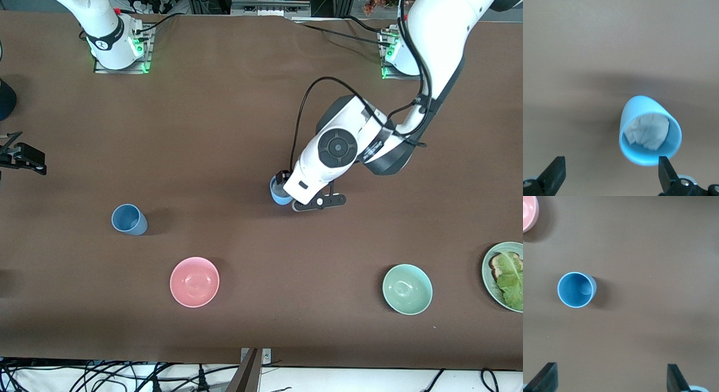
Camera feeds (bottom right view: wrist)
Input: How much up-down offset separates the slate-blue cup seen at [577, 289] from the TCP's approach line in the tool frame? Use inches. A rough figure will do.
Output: Target offset 2 in up.
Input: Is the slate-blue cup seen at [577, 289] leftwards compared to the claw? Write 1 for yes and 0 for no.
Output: 1
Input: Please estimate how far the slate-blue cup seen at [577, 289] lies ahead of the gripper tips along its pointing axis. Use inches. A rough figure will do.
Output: Around 14 in to go.
